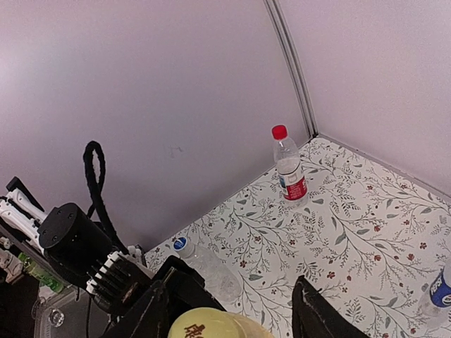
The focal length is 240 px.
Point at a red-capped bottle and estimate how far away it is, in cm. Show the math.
Location: (289, 170)
Opposite edges: (275, 168), (301, 162)
Size in pixels = √((301 − 275)² + (168 − 162)²) = 27 px
Physical size ≈ 6.3 cm
Distance = focal length × physical size / size in pixels = 240 × 6.3 / 27 = 56.0 cm
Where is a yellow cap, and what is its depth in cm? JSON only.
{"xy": [212, 326], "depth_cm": 7.6}
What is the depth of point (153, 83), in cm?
56.9
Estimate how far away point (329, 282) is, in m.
0.42
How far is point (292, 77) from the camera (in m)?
0.73
